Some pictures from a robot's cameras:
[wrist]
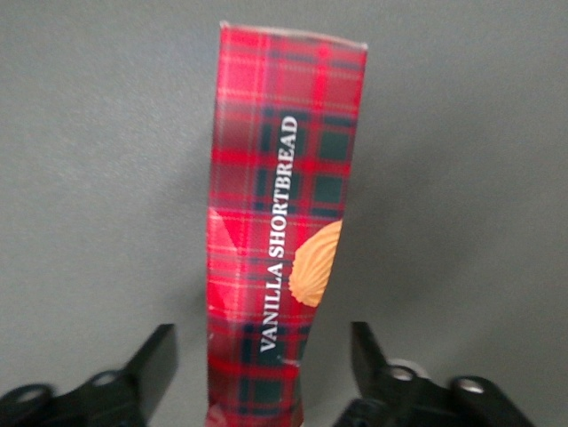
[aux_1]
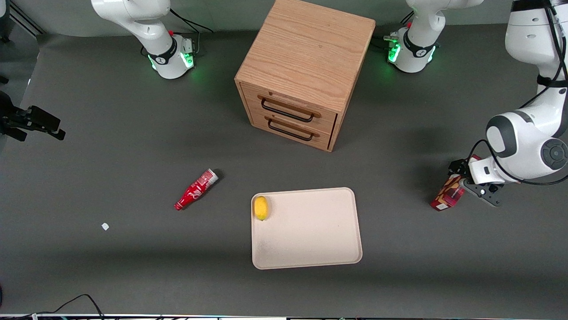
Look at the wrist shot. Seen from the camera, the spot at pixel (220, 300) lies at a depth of 0.110 m.
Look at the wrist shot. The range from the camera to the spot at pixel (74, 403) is 0.103 m.
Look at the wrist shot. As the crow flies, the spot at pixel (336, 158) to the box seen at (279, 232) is 0.028 m.
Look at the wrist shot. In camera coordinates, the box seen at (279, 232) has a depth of 0.106 m.
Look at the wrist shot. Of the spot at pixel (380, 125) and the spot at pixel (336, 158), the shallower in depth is the spot at pixel (336, 158).
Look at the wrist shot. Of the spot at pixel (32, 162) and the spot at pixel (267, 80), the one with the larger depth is the spot at pixel (32, 162).
